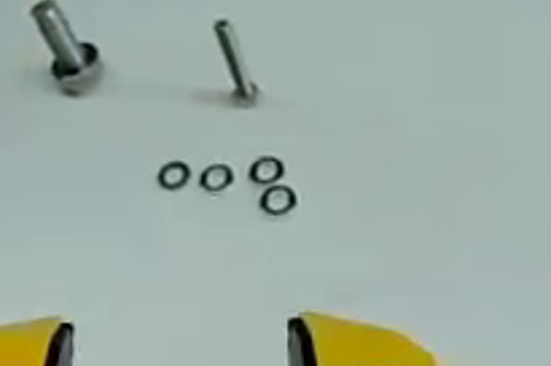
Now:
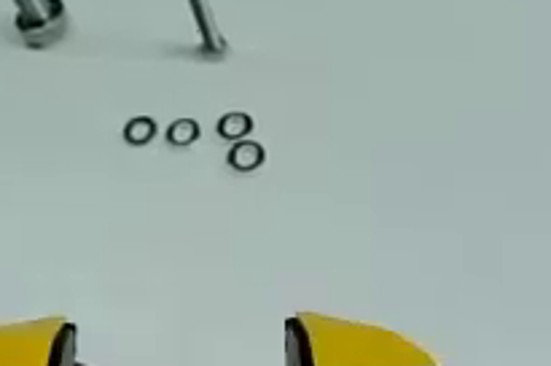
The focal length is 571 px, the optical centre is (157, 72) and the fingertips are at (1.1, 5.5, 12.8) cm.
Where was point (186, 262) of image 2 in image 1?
[216, 303]
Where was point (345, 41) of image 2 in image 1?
[374, 85]
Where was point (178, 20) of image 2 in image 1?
[211, 67]
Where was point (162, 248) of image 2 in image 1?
[193, 290]
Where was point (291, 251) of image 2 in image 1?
[317, 288]
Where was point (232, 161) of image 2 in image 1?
[263, 205]
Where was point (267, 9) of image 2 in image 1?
[298, 55]
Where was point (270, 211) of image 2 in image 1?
[299, 253]
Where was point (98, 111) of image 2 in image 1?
[131, 156]
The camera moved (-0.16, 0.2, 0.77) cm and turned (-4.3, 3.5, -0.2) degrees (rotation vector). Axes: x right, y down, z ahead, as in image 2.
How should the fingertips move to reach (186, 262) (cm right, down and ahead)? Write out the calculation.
Match in image 1: (216, 303)
Lens distortion: too large to triangulate
Estimated depth ≈ 25.9 cm
Right of the camera ≈ 1.4 cm
Down from the camera ≈ 9.0 cm
Offset = (right, down, depth) - fingertips = (1.4, 9.0, 25.9) - (1.1, 5.5, 12.8) = (0.3, 3.5, 13.1) cm
Would the fingertips close on that exact spot? no
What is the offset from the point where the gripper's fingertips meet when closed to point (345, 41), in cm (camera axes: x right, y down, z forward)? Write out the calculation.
Match in image 1: (374, 85)
Lens distortion: too large to triangulate
Estimated depth ≈ 31.6 cm
Right of the camera ≈ 10.8 cm
Down from the camera ≈ -1.8 cm
Offset = (right, down, depth) - fingertips = (10.8, -1.8, 31.6) - (1.1, 5.5, 12.8) = (9.7, -7.3, 18.8) cm
Would the fingertips close on that exact spot? no
